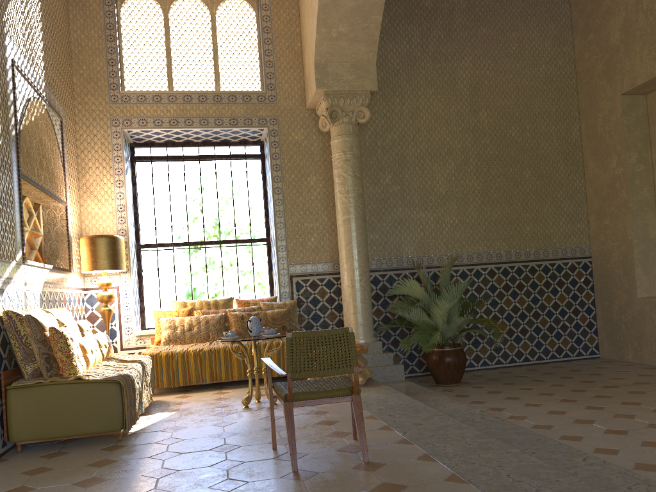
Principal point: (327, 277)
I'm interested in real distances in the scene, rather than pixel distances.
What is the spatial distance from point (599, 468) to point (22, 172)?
24.7ft

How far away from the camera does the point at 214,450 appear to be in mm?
5834

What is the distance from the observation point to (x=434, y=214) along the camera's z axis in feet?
40.0

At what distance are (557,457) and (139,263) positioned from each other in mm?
9107

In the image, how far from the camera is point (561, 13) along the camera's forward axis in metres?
13.0

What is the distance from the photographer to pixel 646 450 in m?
5.98

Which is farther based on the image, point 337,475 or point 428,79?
point 428,79

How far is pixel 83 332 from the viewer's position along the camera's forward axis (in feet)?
26.6

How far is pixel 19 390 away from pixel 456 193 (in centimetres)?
918

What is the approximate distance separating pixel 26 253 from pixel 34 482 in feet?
13.7

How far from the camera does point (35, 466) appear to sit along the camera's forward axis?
569 cm

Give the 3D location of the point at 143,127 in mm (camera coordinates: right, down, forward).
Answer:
(-3592, -2923, 11062)

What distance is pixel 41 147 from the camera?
845 centimetres

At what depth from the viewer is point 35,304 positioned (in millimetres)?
7694

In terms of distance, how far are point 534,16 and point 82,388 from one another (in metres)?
12.2

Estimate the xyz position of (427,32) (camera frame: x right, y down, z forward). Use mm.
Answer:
(2165, -5331, 12325)

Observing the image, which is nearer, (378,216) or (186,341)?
(186,341)

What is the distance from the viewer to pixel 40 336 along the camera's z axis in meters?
6.47

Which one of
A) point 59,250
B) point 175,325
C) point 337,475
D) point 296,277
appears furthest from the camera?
point 296,277

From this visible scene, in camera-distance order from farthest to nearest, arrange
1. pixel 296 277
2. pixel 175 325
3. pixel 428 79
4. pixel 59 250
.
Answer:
pixel 428 79, pixel 296 277, pixel 175 325, pixel 59 250

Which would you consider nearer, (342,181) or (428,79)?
(342,181)

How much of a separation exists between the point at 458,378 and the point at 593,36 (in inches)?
318

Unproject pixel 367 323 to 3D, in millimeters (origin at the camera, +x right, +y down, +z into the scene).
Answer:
(754, 883, 10852)
